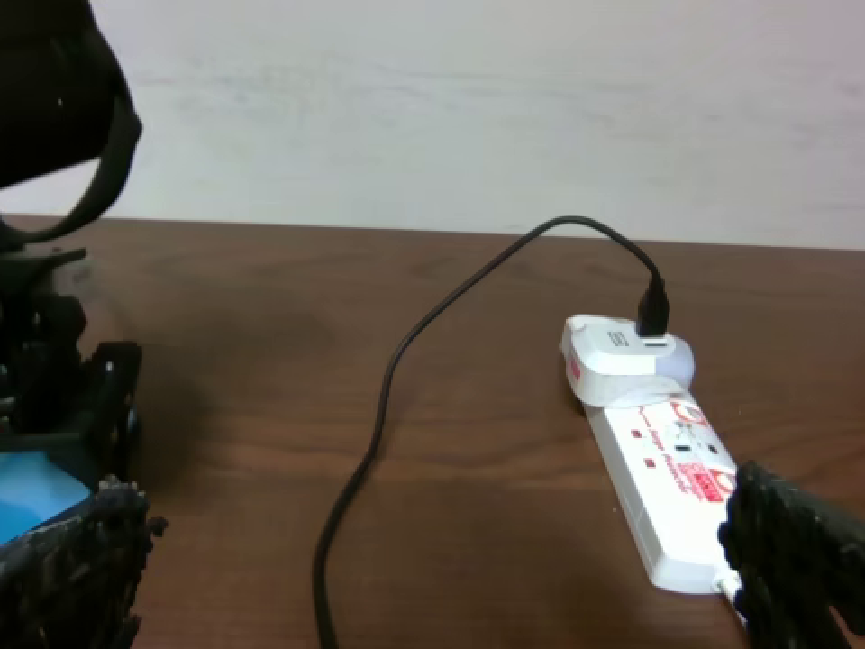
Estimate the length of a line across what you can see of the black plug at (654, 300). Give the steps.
Actual size ≈ 3.3 cm
Edges: (651, 335), (657, 278)
Size in the image = sqrt((657 - 651)^2 + (335 - 278)^2) = 57 px
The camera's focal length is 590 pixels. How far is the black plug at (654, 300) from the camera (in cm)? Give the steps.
Depth = focal length * actual size / size in the image = 590 * 3.3 / 57 = 34.2 cm
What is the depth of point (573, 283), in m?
0.53
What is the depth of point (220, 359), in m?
0.41
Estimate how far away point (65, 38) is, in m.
0.21
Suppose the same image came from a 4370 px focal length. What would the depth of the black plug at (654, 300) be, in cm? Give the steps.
Depth = focal length * actual size / size in the image = 4370 * 3.3 / 57 = 253.0 cm
